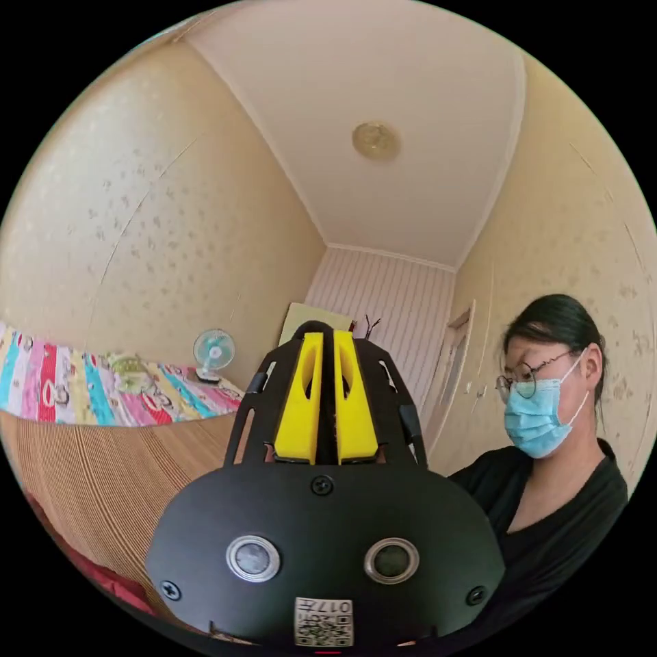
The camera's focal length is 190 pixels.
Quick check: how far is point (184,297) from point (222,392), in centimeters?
92.6 cm
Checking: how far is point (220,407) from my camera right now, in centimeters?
127.3 cm
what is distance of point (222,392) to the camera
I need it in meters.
1.535 m
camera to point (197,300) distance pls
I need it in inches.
61.2 in
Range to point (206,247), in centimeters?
143.5 cm
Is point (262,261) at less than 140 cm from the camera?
no
